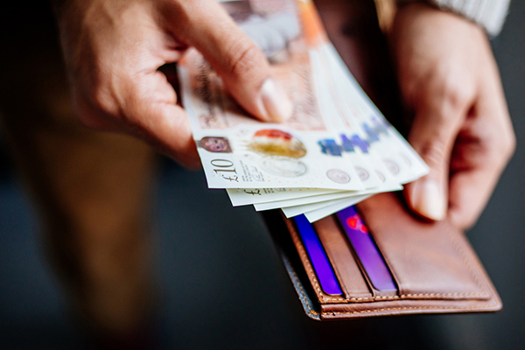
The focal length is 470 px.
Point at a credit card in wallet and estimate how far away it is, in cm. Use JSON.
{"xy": [366, 249], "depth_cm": 23.7}
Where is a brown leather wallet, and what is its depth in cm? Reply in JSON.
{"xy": [407, 258], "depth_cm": 24.0}
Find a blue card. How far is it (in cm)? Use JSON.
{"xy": [318, 256], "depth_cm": 22.5}
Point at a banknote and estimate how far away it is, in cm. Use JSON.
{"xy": [273, 194], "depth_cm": 22.4}
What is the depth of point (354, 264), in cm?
22.7
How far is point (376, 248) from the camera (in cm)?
24.0
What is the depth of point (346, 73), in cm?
32.4
